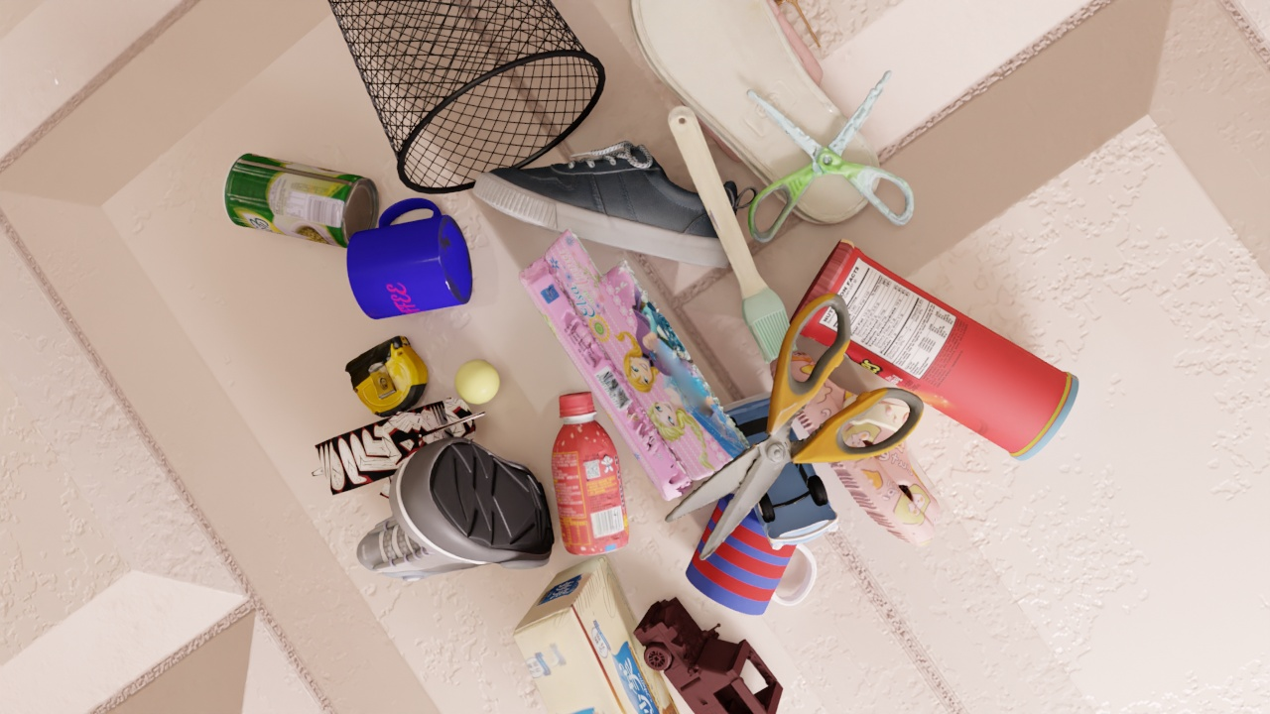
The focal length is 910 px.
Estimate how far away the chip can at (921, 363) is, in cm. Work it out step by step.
Edges: (812, 281), (1059, 428)
True size across the view ≈ 23.3 cm
Size in pixels = √((1059 − 812)² + (428 − 281)²) = 287 px
Depth = focal length × true size ÷ size in pixels = 910 × 23.3 ÷ 287 = 73.9 cm
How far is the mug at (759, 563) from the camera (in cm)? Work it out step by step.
Edges: (701, 534), (803, 597)
True size across the view ≈ 10.3 cm
Size in pixels = √((803 − 701)² + (597 − 534)²) = 120 px
Depth = focal length × true size ÷ size in pixels = 910 × 10.3 ÷ 120 = 78.1 cm
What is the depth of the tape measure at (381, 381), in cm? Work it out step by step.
Edges: (358, 397), (423, 361)
True size across the view ≈ 6.9 cm
Size in pixels = √((423 − 358)² + (397 − 361)²) = 74 px
Depth = focal length × true size ÷ size in pixels = 910 × 6.9 ÷ 74 = 84.9 cm
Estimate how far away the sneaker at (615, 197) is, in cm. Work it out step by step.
Edges: (473, 186), (723, 249)
True size across the view ≈ 21.7 cm
Size in pixels = √((723 − 473)² + (249 − 186)²) = 258 px
Depth = focal length × true size ÷ size in pixels = 910 × 21.7 ÷ 258 = 76.5 cm
